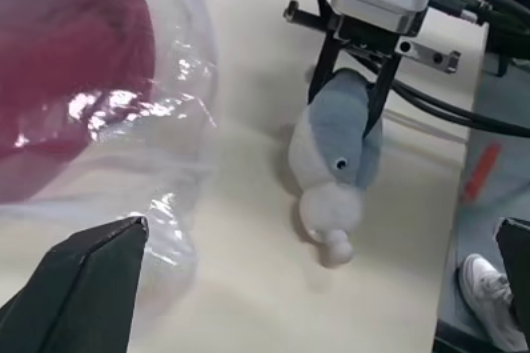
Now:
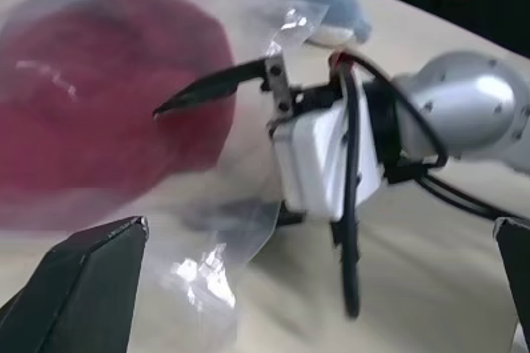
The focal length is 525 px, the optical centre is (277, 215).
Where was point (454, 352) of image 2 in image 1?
[403, 248]
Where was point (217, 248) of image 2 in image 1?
[167, 197]
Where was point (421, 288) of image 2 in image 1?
[365, 194]
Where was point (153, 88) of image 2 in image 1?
[66, 41]
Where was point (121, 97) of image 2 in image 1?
[35, 57]
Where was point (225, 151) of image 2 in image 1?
[154, 93]
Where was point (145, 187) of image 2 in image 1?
[80, 144]
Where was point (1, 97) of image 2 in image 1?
out of view
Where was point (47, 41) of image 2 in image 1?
out of view
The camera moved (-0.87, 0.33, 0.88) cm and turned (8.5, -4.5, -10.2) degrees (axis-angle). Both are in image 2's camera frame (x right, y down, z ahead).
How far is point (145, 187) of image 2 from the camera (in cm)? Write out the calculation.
Match in image 1: (80, 144)
Lens distortion: small
Corrected for the turn = (80, 144) rotated by (-8.5, 4.5, 10.2) degrees = (136, 194)
Disparity in x = 136 - 145 = -9 px, too small to triangulate
Depth ≈ 30.9 cm
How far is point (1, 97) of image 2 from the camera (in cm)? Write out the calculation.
Match in image 1: out of view, so can't triangulate
Depth ≈ 29.8 cm
